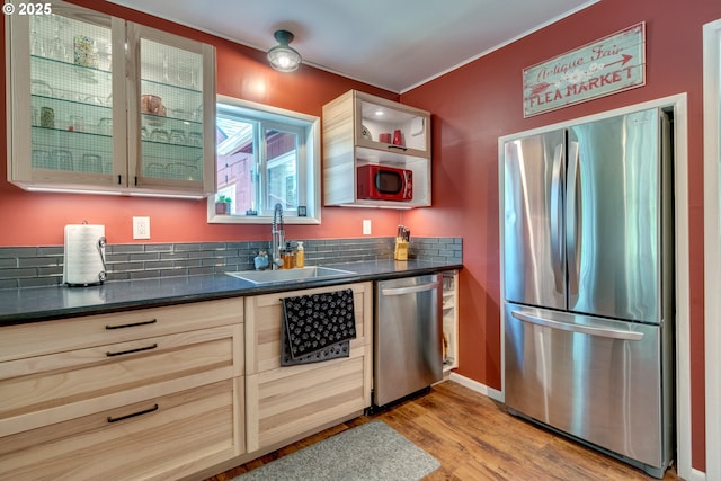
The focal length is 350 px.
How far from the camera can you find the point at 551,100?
2156 mm

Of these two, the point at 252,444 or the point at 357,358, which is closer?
the point at 252,444

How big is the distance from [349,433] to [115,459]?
115 cm

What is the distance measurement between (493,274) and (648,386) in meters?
1.04

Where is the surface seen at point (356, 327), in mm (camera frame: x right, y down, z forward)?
(-24, 523, 2084)

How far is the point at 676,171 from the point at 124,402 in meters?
2.68

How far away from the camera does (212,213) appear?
2236 millimetres

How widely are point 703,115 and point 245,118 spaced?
2.60m

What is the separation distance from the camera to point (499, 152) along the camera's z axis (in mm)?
2396

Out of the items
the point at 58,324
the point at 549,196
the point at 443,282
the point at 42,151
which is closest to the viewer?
the point at 58,324

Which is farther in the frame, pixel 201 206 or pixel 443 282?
pixel 443 282

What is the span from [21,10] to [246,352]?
5.88ft

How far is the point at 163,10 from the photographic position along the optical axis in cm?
200

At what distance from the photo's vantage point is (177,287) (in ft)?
5.56

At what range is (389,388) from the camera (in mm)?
2225

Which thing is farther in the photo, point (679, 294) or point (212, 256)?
point (212, 256)

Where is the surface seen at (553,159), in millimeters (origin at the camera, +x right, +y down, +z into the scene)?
(1090, -457, 1948)

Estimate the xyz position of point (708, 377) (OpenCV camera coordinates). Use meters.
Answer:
(1.59, 0.63, 1.58)

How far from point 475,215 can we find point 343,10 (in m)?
1.62

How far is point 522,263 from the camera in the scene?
2.10 meters

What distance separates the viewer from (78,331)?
1.31 meters

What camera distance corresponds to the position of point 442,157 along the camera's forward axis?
9.37 ft

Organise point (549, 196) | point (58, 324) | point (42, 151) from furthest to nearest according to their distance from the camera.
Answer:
1. point (549, 196)
2. point (42, 151)
3. point (58, 324)
